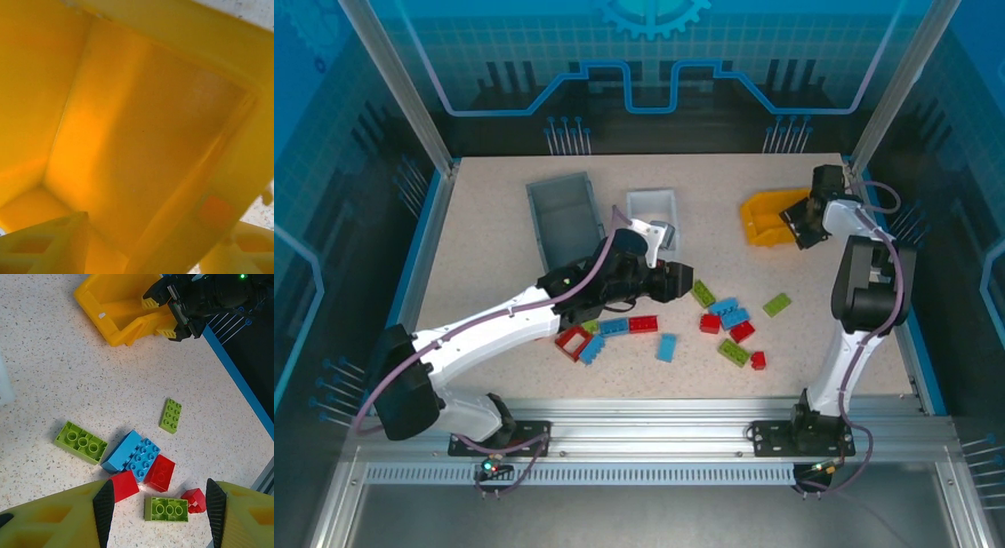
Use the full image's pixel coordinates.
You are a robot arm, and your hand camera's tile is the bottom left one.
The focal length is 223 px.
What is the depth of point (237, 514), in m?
0.061
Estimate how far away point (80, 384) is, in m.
0.353
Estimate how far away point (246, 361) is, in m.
0.616
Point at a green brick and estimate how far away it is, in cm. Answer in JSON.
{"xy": [166, 509], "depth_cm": 31.7}
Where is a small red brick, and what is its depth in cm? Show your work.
Position in the image: (195, 500)
Opposite edges: (189, 490), (201, 512)
Span in pixels = √((201 - 189)² + (512 - 490)²) = 25 px
True span ≈ 3.8 cm
Depth = focal length × true span / span in pixels = 223 × 3.8 / 25 = 33.9 cm
